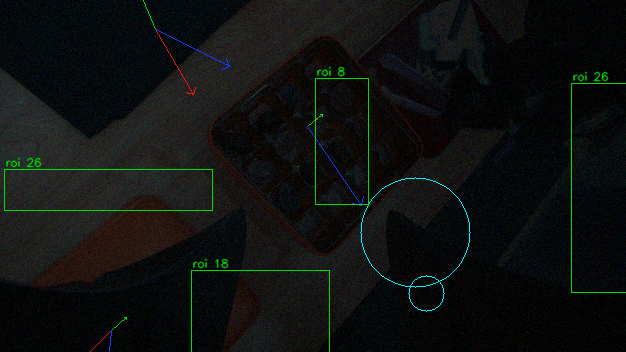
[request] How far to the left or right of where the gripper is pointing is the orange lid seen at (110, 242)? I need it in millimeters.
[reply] About 214 millimeters left, I think.
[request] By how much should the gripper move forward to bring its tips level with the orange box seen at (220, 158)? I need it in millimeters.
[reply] About 137 millimeters.
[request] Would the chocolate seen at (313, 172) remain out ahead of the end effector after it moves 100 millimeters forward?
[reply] Yes
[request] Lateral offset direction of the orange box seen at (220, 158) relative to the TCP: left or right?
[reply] It's left for the orange box seen at (220, 158).
